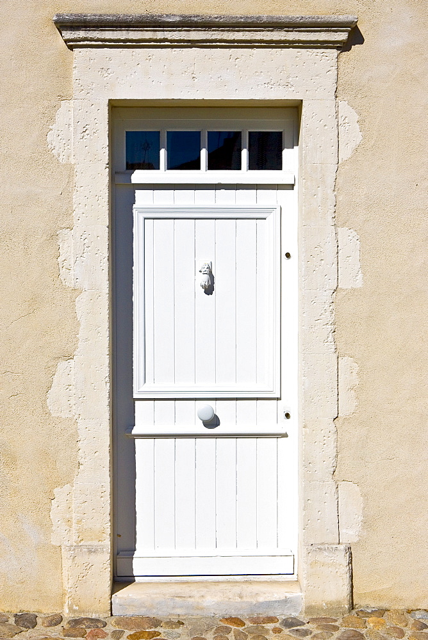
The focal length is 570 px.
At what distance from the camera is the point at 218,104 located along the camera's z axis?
3264mm

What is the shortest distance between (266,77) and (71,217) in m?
1.34

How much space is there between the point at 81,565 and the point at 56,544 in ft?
0.59

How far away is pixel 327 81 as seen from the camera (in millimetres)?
3160

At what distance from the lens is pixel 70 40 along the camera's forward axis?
3.11 m

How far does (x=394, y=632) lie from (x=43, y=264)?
275 centimetres

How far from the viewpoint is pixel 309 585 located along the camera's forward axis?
320 centimetres

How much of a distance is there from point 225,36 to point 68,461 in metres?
2.51

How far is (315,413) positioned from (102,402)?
120 centimetres

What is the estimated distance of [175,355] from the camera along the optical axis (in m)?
3.37

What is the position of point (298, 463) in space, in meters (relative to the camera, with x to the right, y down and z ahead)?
(0.50, 0.85, 3.35)

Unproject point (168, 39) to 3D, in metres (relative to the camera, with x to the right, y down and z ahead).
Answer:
(-0.25, -1.54, 3.12)

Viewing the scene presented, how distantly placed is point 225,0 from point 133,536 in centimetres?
311

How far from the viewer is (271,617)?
3.19 meters

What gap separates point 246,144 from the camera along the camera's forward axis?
3359mm

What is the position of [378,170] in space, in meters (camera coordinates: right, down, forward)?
(0.92, -0.84, 3.19)

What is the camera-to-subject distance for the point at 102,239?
3.17 metres

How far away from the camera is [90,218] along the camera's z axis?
3164 millimetres
